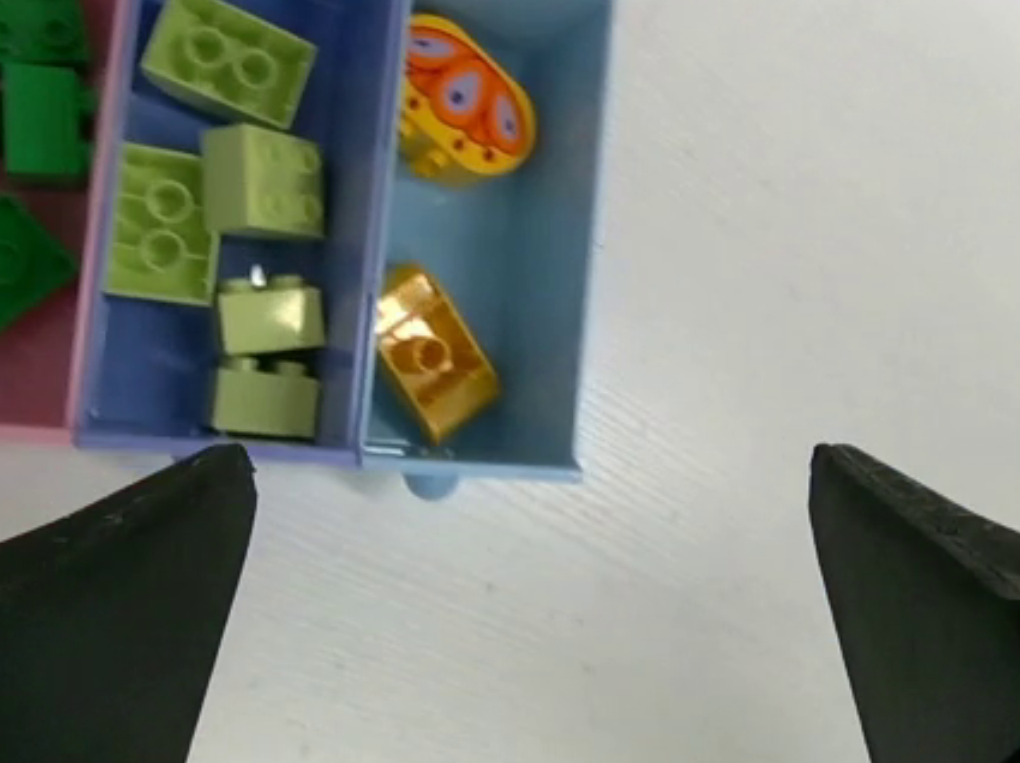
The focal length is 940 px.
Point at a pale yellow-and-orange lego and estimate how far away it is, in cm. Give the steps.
Pixel: (466, 116)
Endpoints: (461, 182), (477, 42)
Span in the image = √((477 - 461)² + (182 - 42)²) = 141 px
Real span ≈ 5.0 cm
Depth = focal length × real span / span in the image = 940 × 5.0 / 141 = 33.3 cm
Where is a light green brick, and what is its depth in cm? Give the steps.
Pixel: (262, 176)
Endpoints: (205, 181), (322, 181)
Span in the image = 322 - 205 = 117 px
Real span ≈ 3.8 cm
Depth = focal length × real span / span in the image = 940 × 3.8 / 117 = 30.5 cm
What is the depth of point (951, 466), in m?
0.492
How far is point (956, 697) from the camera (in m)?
0.095
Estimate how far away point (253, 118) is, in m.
0.307
